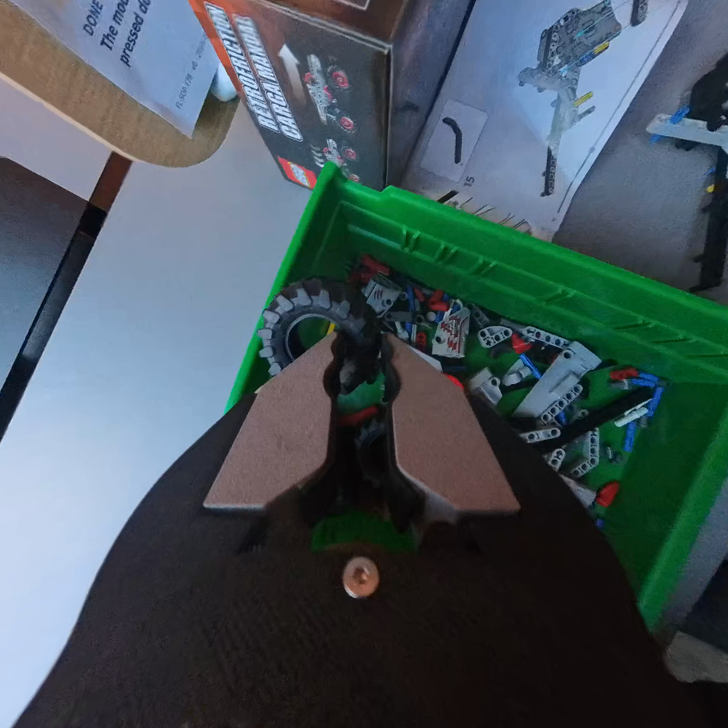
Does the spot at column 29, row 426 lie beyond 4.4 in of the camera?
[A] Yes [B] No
A
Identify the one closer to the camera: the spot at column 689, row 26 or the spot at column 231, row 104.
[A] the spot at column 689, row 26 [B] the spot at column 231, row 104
B
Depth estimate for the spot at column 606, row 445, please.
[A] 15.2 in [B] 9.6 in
B
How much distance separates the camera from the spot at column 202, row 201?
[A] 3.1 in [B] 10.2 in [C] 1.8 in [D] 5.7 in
B
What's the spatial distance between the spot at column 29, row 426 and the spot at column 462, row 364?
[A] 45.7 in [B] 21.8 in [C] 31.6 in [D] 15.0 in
D
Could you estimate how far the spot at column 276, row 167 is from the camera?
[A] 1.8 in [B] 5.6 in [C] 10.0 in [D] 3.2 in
C
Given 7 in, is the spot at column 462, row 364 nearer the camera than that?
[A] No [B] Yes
A
